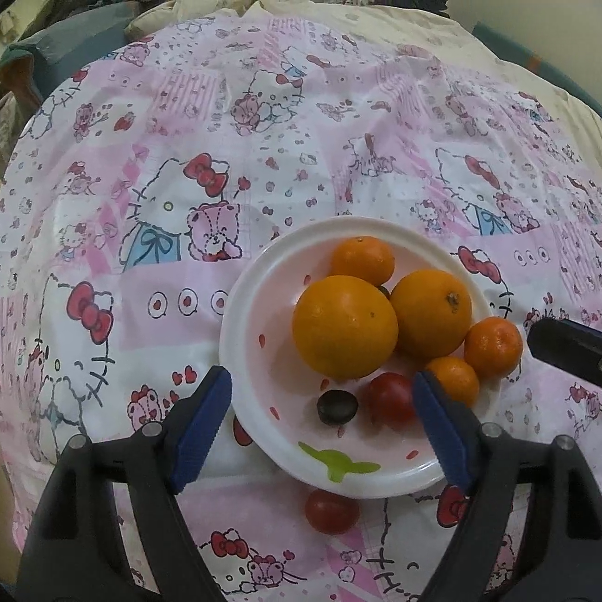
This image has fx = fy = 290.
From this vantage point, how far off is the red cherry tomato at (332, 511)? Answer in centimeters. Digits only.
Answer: 13
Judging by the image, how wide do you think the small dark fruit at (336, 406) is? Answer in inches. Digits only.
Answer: 1
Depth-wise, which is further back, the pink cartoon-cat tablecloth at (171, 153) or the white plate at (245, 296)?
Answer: pink cartoon-cat tablecloth
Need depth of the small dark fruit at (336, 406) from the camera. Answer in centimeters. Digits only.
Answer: 16
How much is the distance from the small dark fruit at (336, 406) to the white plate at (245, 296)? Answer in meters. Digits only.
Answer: 0.09
